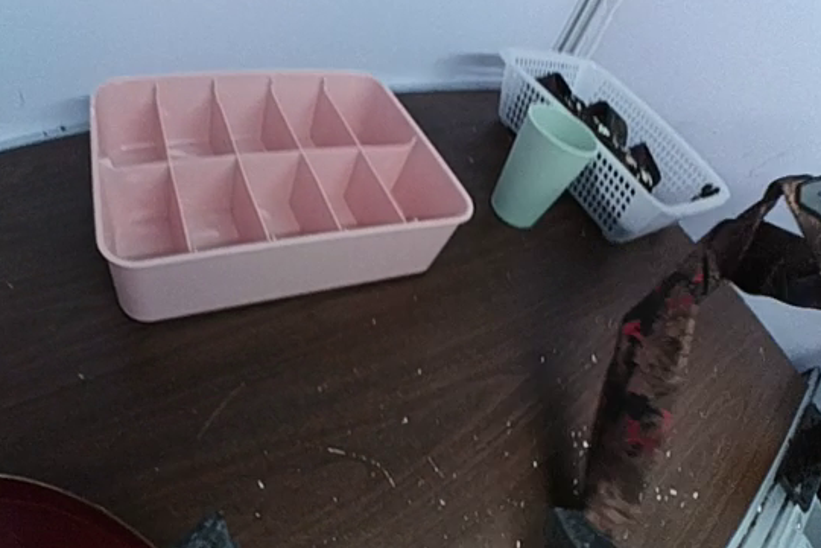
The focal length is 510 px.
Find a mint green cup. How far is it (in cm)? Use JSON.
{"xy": [557, 146], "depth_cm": 48.0}
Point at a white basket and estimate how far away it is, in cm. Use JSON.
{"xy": [627, 212], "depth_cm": 57.1}
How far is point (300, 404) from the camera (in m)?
0.367
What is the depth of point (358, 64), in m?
0.671
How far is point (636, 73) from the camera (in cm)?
79.1
